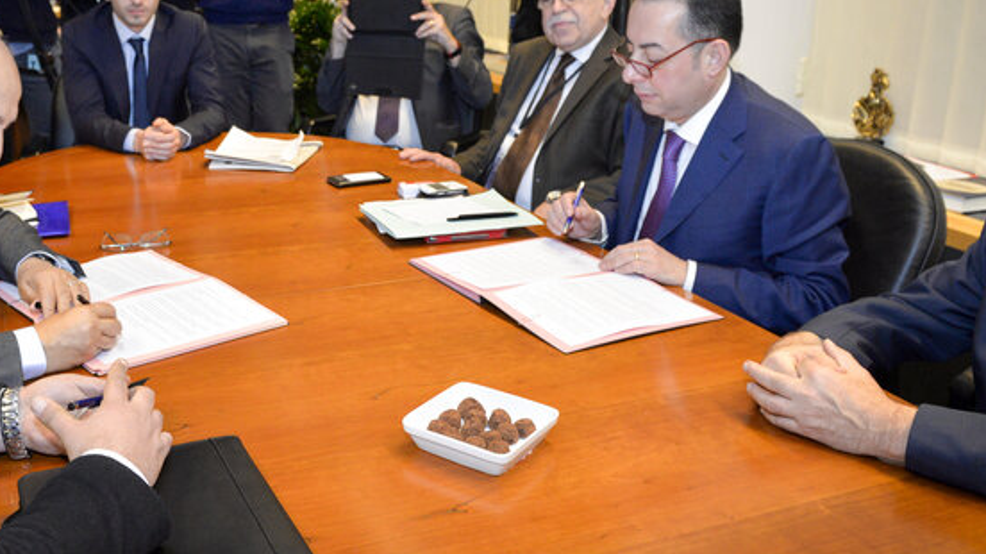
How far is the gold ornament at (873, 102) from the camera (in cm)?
336.7
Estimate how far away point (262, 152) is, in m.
2.94
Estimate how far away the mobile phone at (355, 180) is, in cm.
268.0
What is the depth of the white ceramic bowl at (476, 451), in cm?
121.8
